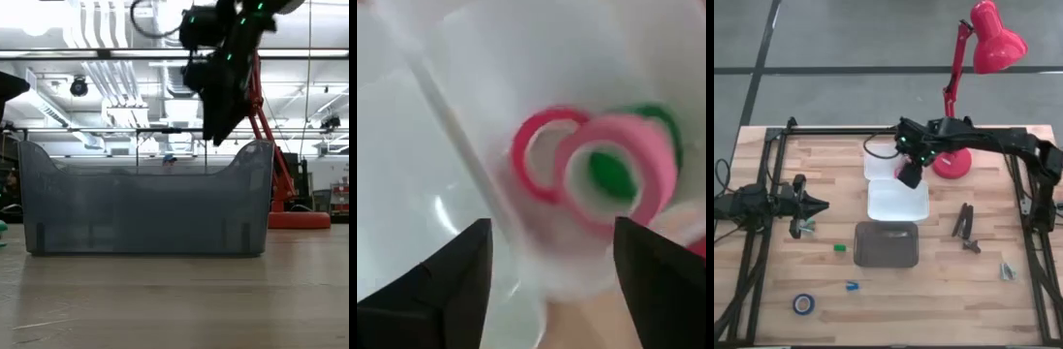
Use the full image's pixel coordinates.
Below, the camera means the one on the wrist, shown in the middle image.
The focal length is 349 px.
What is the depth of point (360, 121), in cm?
24.5
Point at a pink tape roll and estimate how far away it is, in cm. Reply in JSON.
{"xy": [616, 174], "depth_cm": 19.5}
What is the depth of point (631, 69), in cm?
24.6
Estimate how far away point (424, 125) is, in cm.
24.4
